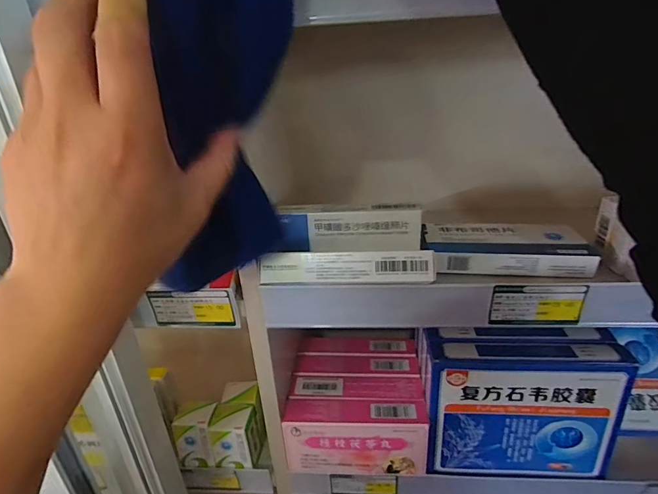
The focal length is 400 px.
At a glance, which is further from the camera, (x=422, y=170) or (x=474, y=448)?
(x=422, y=170)

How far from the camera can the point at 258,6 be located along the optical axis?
0.200 metres

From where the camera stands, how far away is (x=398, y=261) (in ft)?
0.931

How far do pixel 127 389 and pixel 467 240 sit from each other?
317 millimetres

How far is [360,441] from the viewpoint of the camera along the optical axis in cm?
38.9

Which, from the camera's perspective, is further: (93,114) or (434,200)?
(434,200)

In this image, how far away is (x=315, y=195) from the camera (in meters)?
0.490

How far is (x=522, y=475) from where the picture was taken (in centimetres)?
40.4

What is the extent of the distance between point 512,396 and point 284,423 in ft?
0.713

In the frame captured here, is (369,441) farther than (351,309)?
Yes

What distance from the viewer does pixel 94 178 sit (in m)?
0.170

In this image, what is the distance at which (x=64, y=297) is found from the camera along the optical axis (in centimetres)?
17.6

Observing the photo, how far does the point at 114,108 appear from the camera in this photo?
16.8 centimetres

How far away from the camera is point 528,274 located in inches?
13.18

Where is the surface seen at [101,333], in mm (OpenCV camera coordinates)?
(-107, 41, 189)

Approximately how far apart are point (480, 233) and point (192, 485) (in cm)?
39.8

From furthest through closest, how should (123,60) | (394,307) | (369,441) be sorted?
(369,441)
(394,307)
(123,60)

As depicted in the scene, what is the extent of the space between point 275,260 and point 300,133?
225 mm

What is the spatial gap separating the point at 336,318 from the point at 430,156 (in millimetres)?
238

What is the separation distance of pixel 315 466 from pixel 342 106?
38.7 cm

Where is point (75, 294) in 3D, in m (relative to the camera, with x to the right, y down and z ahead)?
(-0.111, 0.021, 0.176)

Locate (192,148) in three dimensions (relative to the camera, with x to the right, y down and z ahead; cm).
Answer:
(-7.8, -5.7, 23.1)

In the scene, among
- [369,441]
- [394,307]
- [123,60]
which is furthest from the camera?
[369,441]
